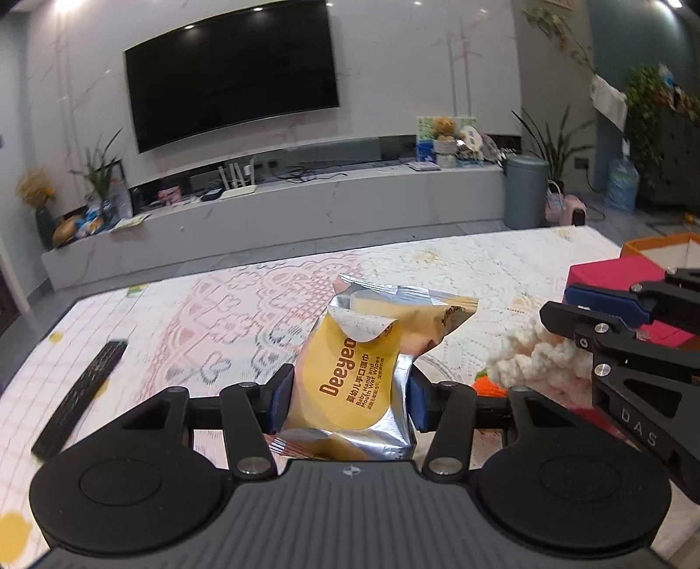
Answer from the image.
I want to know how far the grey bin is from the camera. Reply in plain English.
I'd say 1.44 m.
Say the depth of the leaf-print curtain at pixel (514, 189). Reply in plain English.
There isn't a leaf-print curtain in this view.
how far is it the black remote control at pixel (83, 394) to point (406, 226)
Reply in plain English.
~1.61 m
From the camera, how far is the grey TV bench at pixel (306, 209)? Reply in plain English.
It's roughly 1.60 m from the lens.
